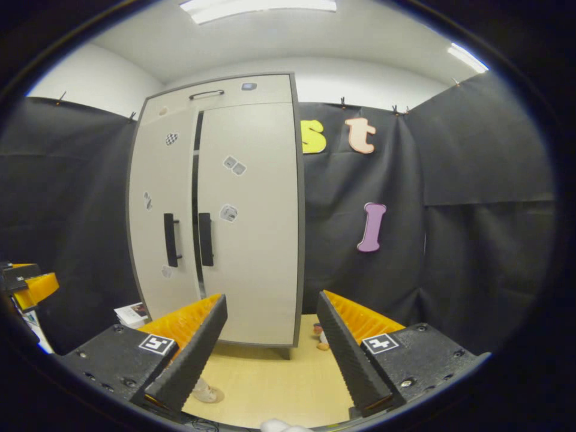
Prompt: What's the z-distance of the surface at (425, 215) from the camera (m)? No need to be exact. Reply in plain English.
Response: The surface at (425, 215) sits 0.93 m from the camera.

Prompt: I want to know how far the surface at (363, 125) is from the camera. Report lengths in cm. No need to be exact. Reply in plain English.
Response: From where the picture was taken, the surface at (363, 125) is about 96 cm away.

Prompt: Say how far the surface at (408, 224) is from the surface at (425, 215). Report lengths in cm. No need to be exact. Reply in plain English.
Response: The vector from the surface at (408, 224) to the surface at (425, 215) has a length of 14 cm.

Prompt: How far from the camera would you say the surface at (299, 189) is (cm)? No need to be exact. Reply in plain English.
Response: From the lens, the surface at (299, 189) is about 45 cm away.

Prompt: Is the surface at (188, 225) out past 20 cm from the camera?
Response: yes

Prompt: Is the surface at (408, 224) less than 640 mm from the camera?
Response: no

